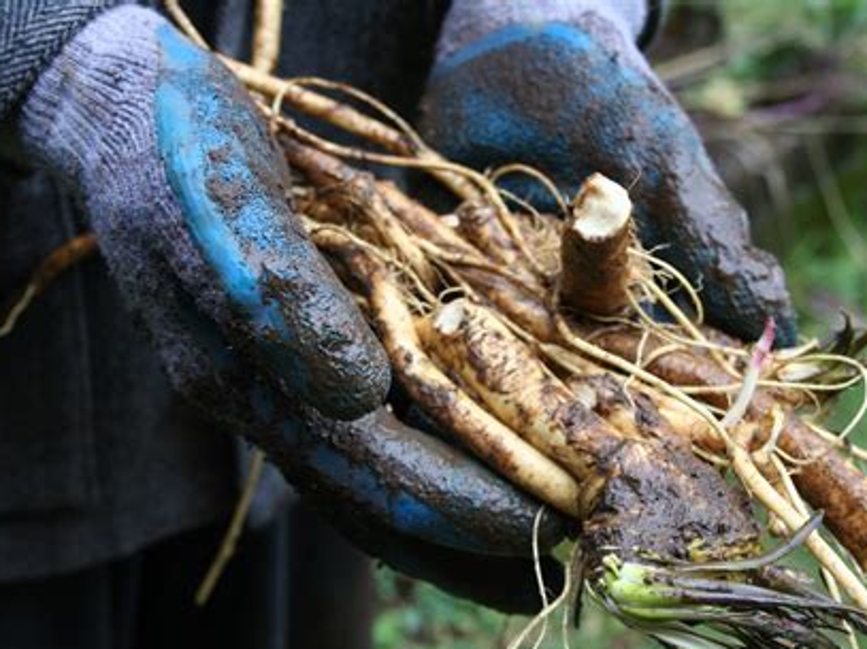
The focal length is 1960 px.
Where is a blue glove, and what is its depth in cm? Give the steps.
Pixel: (246, 284)
Opposite edges: (67, 45), (467, 552)
Apparent size = √((467 - 67)² + (552 - 45)²) = 646 px
Actual size ≈ 18.2 cm
Depth = focal length × actual size / apparent size = 1960 × 18.2 / 646 = 55.2 cm
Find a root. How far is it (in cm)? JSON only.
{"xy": [797, 441], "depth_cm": 61.4}
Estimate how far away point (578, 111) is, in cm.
66.3
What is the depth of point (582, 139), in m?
0.663
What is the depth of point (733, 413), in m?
0.603
